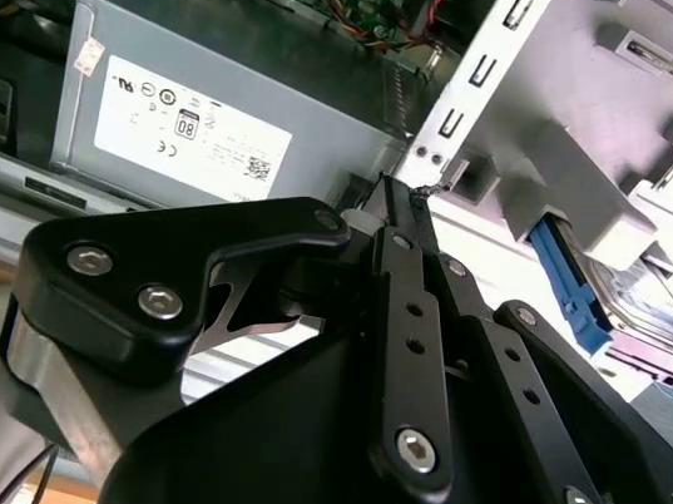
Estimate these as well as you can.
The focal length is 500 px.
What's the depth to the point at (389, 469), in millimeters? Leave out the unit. 60
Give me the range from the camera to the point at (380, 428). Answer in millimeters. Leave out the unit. 64
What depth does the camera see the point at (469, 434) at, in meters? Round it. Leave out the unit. 0.08
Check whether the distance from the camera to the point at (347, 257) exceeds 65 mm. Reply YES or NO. YES.
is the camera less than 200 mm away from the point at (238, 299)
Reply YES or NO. YES.
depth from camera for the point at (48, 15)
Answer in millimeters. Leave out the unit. 328
